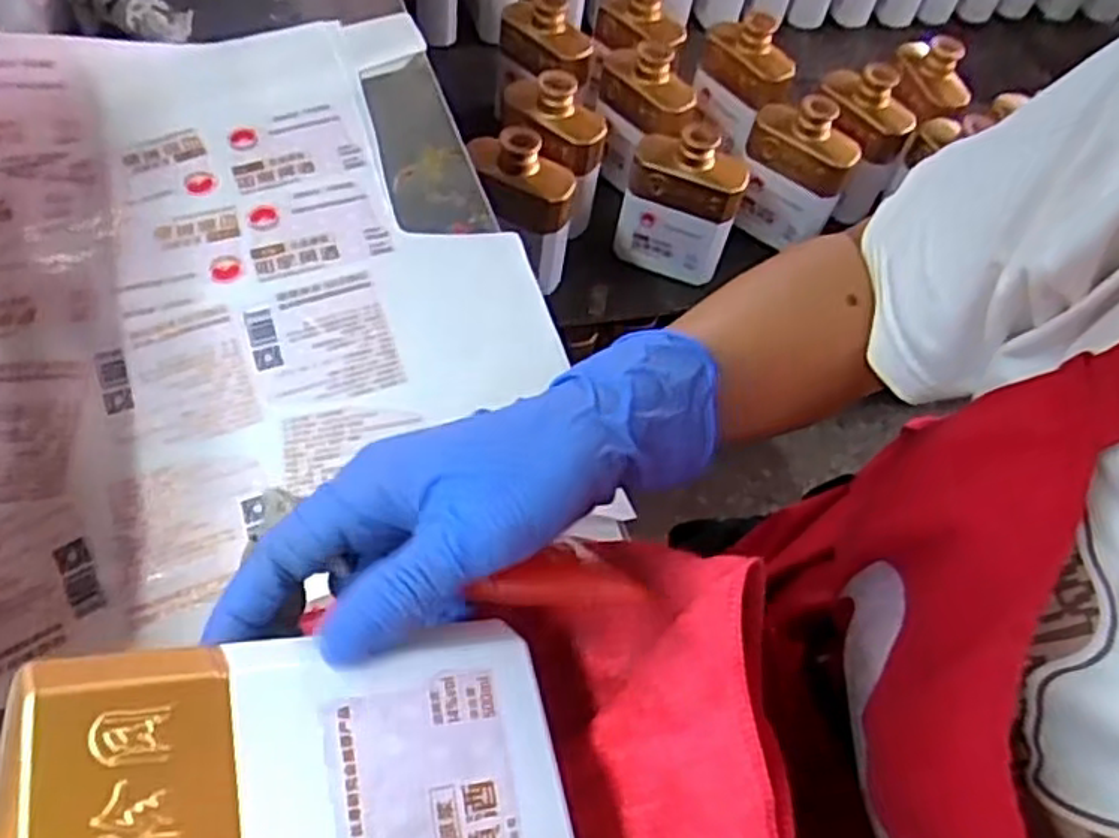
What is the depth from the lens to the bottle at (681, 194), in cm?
89.4
